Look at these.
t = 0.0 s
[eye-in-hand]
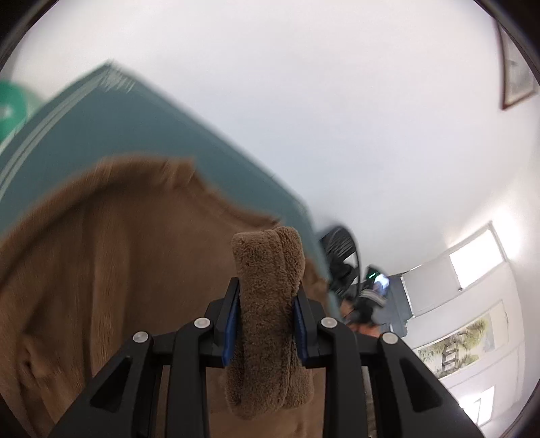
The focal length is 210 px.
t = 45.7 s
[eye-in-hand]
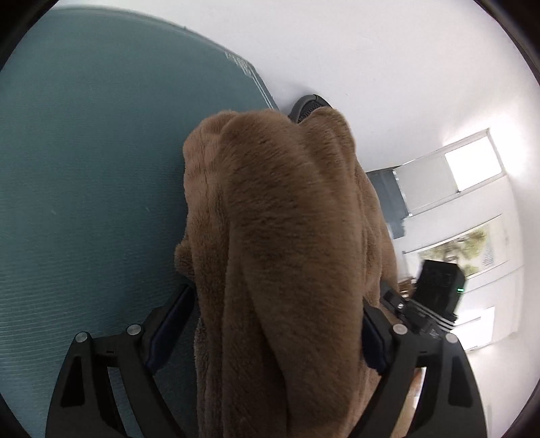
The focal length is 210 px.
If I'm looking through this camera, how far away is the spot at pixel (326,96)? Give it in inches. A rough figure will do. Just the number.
24

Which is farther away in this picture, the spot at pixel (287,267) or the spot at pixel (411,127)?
spot at pixel (411,127)

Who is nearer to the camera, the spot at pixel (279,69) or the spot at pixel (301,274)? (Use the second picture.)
spot at pixel (301,274)

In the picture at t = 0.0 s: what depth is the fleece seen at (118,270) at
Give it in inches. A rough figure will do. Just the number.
5

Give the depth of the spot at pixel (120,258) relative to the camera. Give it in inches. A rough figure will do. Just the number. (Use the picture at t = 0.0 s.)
6

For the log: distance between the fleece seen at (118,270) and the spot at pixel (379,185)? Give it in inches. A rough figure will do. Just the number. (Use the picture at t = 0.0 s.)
31

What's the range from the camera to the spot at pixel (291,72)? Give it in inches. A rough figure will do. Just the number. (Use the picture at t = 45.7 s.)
18

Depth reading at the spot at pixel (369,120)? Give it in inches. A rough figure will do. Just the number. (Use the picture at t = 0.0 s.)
18

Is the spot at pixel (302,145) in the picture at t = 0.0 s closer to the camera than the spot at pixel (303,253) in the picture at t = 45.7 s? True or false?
False.

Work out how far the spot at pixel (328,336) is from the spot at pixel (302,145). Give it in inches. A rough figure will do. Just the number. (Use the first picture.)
20

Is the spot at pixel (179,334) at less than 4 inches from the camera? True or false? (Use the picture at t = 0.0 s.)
True.

